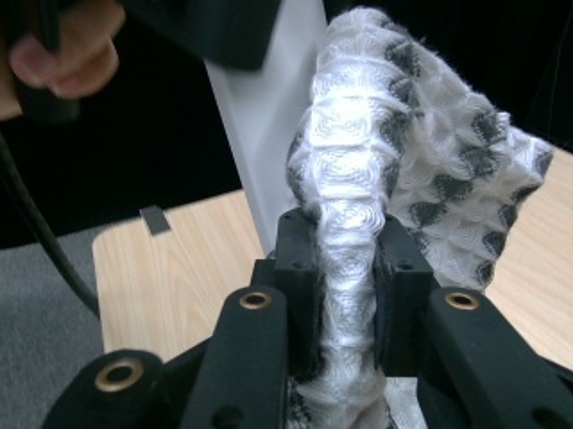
**Question:** Which is closer to where the photo was taken from, the spot at column 65, row 74 or the spot at column 547, row 256?
A: the spot at column 65, row 74
B: the spot at column 547, row 256
**Answer:** A

**Question:** Which has more distance from the camera: the spot at column 480, row 75 or the spot at column 387, row 347?
A: the spot at column 480, row 75
B: the spot at column 387, row 347
**Answer:** A

**Question:** What's the distance to the spot at column 394, row 40 from the camera position?
A: 6.3 cm
B: 8.9 cm
**Answer:** B

**Question:** Measure the spot at column 68, row 61 to the spot at column 65, row 74, straight line.
**Answer:** 0.9 cm

**Question:** What's the distance to the spot at column 185, row 294 from the camera position?
A: 17.7 cm
B: 34.6 cm
**Answer:** B

**Question:** Let me know the depth of the spot at column 68, row 61.
A: 15.3 cm
B: 30.5 cm
C: 21.6 cm
D: 10.8 cm
**Answer:** A

